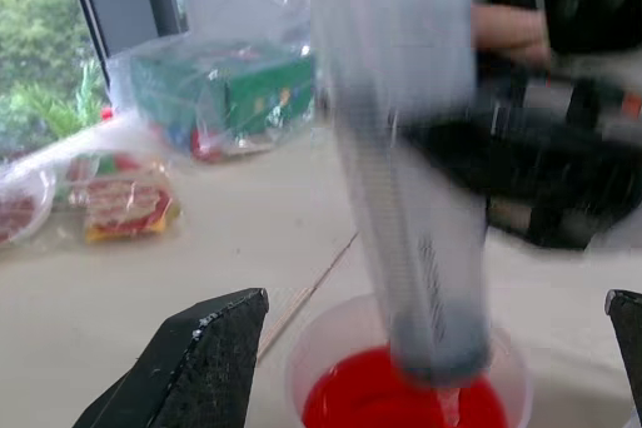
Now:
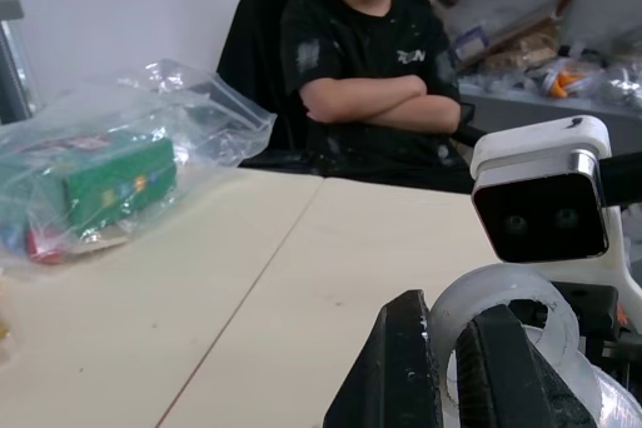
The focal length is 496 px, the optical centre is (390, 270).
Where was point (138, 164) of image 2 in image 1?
[285, 77]
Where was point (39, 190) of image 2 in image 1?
[206, 91]
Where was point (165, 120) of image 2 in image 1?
[307, 38]
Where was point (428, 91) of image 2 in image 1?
hidden
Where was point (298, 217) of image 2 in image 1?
hidden
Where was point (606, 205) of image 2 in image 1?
moved
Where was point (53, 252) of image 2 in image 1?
[213, 150]
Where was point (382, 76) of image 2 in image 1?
[516, 7]
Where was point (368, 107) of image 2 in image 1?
[498, 39]
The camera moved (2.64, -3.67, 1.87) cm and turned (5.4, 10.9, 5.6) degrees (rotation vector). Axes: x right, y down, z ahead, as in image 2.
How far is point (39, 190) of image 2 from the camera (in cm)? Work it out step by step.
In image 1: (206, 91)
Lens distortion: too large to triangulate
Depth by eye ≈ 43.3 cm
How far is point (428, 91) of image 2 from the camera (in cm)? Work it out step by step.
In image 1: hidden, so can't triangulate
Depth by eye ≈ 103.9 cm
